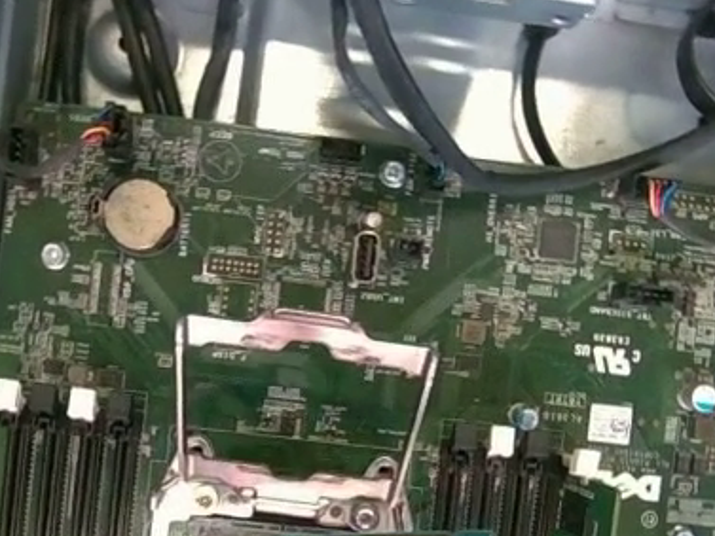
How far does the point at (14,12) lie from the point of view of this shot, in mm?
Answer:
219
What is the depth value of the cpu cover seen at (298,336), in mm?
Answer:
216
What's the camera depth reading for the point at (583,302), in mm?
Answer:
227
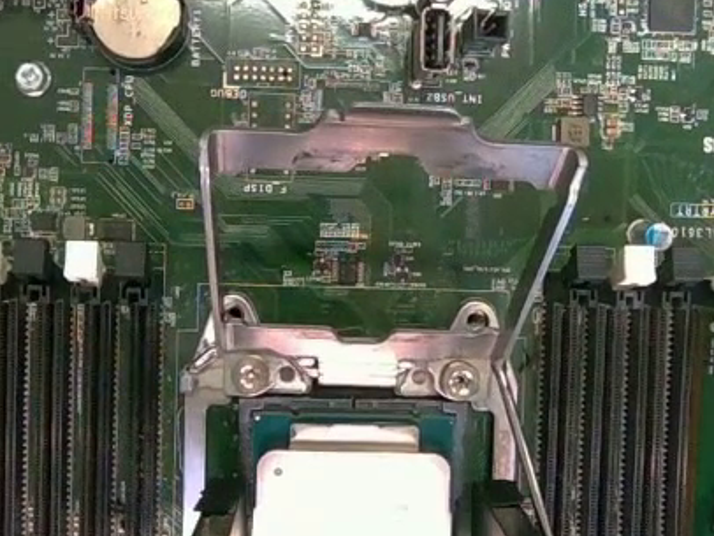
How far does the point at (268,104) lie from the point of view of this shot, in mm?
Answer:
156
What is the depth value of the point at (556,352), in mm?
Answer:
164
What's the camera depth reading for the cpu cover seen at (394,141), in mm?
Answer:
159
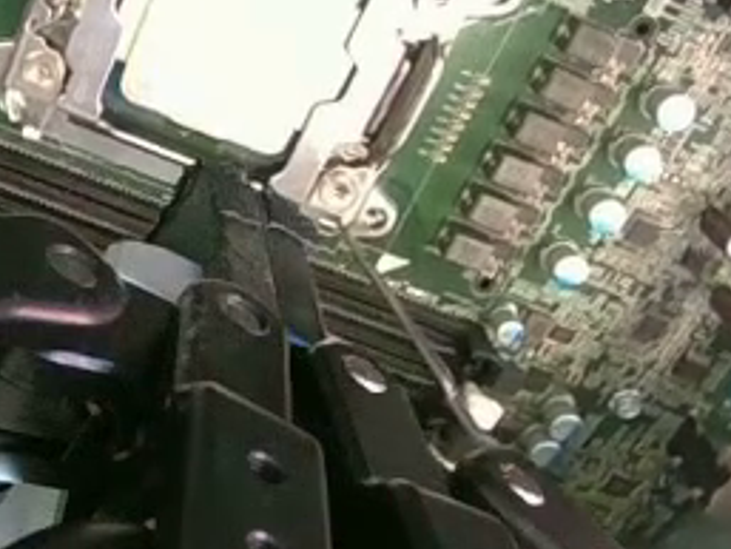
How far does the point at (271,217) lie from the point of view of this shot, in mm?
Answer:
158
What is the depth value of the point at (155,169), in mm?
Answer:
247
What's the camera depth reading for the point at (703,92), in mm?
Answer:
261
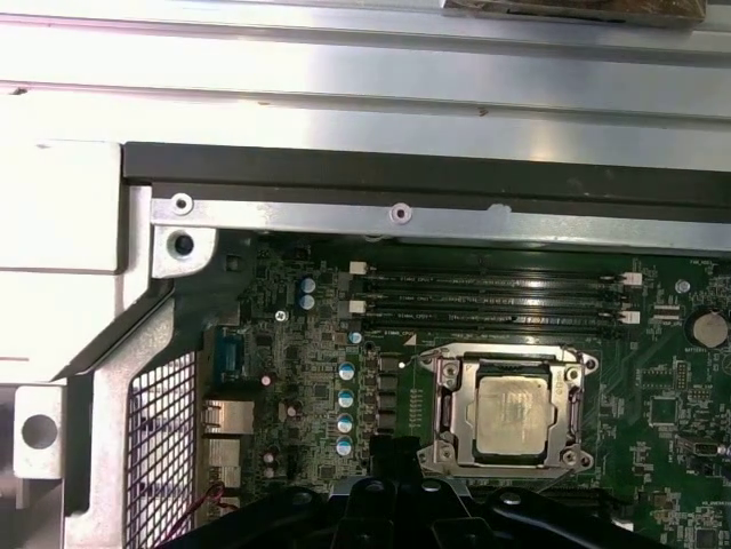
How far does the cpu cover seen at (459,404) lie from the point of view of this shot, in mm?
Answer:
248
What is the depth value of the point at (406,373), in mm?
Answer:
254
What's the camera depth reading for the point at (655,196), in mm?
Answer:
105
